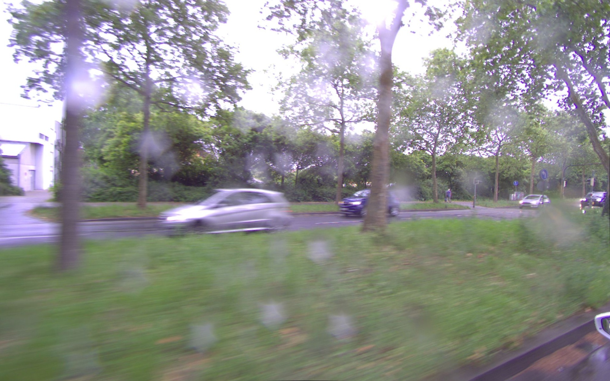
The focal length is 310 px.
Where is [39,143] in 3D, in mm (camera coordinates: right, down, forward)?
(-35281, -6231, 41243)

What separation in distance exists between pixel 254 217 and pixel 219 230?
1282mm

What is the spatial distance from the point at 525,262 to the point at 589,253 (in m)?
1.97

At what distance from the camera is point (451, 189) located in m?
41.9

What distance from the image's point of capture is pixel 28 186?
39.7 meters

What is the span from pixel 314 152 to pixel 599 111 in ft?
68.7

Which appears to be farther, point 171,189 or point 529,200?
point 529,200

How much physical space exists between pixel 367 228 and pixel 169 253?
4146 millimetres

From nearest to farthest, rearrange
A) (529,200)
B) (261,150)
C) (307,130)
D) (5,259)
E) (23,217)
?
(5,259) < (23,217) < (261,150) < (307,130) < (529,200)

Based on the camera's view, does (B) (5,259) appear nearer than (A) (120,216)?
Yes

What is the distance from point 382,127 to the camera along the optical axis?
277 inches

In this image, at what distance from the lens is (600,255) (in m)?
6.01

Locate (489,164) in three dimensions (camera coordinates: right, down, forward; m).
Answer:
(22.82, -3.36, 39.17)

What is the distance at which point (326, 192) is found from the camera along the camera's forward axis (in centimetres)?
2889

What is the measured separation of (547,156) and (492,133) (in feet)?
61.3

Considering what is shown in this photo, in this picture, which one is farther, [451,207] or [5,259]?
[451,207]

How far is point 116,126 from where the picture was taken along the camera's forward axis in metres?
23.1

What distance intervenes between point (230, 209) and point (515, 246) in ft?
26.0

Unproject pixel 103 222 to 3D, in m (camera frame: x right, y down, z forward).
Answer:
(-8.76, 1.22, 13.46)

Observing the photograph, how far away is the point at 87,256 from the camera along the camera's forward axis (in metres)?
5.73

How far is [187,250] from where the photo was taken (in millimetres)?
5807

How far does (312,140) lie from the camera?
86.7 ft

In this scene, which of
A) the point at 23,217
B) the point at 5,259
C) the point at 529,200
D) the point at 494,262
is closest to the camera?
the point at 494,262
